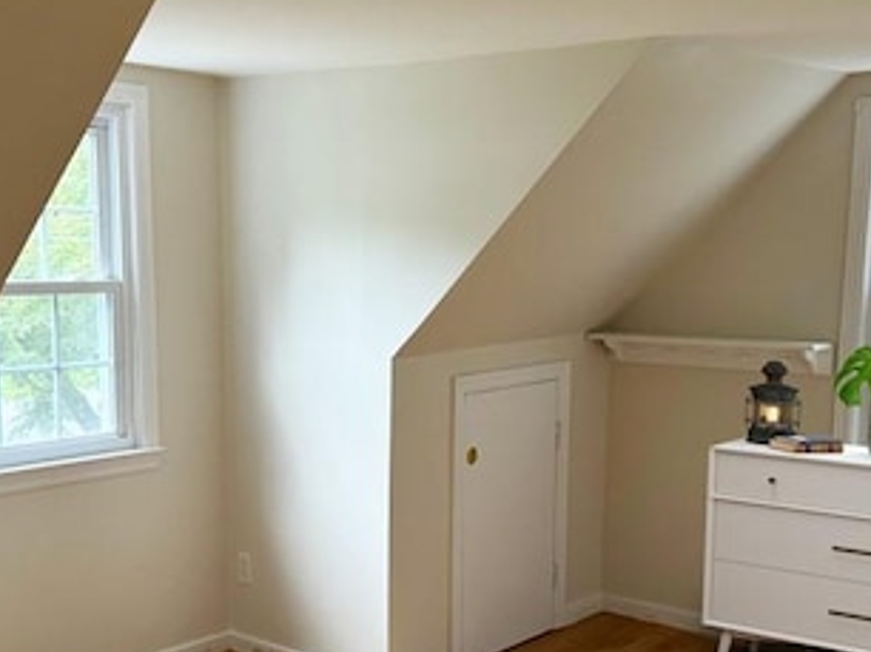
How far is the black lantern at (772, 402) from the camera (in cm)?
466.0
